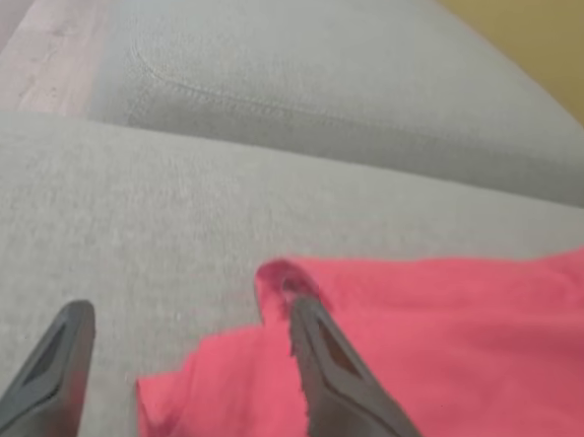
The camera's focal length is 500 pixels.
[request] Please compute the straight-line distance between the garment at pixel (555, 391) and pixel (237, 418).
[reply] That's roughly 11.0 centimetres.
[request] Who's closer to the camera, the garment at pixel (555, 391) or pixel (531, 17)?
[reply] The garment at pixel (555, 391), it seems.
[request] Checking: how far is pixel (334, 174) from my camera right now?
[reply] Approximately 30.1 centimetres.
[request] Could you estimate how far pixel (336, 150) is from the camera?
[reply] It's roughly 48.2 centimetres from the lens.
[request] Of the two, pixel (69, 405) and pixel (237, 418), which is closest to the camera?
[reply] That's pixel (69, 405).
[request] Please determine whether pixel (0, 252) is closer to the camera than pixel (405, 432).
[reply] No
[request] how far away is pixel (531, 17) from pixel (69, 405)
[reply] 91.6 centimetres or so.
